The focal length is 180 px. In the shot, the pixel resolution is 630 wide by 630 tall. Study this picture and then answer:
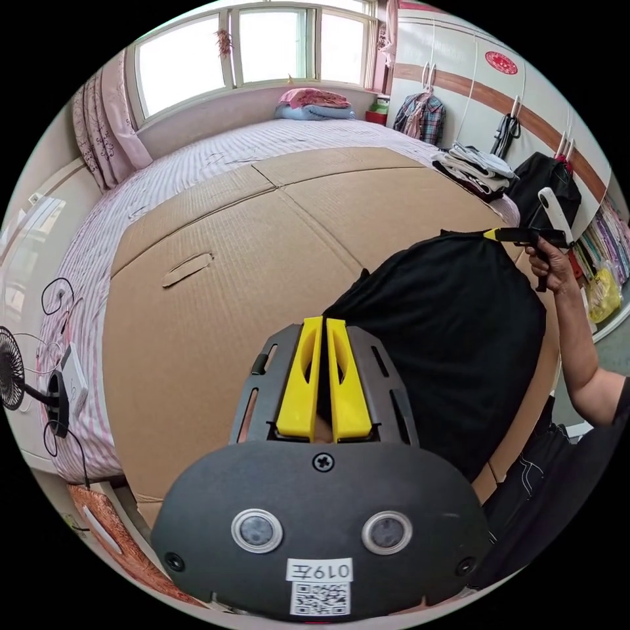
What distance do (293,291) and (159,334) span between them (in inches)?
10.64

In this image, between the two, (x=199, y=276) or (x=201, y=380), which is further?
(x=199, y=276)

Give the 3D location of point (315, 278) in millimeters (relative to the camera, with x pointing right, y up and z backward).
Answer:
(-4, 70, -320)

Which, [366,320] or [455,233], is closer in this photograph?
[366,320]

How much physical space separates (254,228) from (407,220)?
1.260ft

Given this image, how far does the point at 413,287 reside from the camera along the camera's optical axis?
29.2cm

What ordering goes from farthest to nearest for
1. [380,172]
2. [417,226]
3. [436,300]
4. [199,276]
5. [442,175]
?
[442,175]
[380,172]
[417,226]
[199,276]
[436,300]

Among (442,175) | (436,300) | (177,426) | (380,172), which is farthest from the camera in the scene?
(442,175)

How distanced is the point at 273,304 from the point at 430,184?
2.561 ft

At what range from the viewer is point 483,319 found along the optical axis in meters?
0.270

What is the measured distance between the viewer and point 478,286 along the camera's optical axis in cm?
30.4

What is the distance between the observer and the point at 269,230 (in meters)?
0.383

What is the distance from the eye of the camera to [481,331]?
10.26 inches

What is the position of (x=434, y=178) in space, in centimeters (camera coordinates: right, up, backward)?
(53.5, 63.9, -59.4)

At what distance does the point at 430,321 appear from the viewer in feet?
0.879

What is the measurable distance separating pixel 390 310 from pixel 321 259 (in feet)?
0.522

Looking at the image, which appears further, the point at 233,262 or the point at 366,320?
the point at 233,262

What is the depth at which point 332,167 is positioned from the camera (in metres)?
0.559

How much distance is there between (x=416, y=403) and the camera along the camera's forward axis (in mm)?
212

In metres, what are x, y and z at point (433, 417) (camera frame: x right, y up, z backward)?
(0.156, -0.132, -0.199)

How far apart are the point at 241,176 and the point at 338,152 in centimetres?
47.5

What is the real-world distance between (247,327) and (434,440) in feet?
1.037

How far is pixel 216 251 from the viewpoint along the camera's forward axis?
14.10 inches
